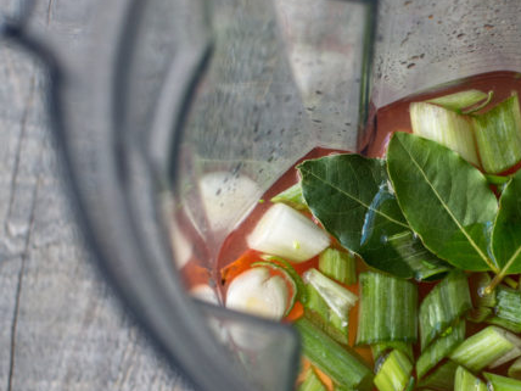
How far away does the surface at (442, 127) sit from the point where this was shot (centimetres)?
=> 38.0
depth of the bay leaf @ (365, 213)
Report lengths in centimetres.
=> 36.1
depth of the surface at (7, 93)
Report lengths in centimetres.
=> 42.1
Camera distance of the surface at (325, 177) (centimetres)?
=> 35.7
What's the camera depth reading for the surface at (480, 133) (centimetres)?
=> 38.2
how far the bay leaf @ (365, 213) from the surface at (442, 127)
Report lengths in centimetres.
=> 3.5
How far are the surface at (325, 177) and the surface at (480, 133) from each other (centimetres)?
=> 4.7
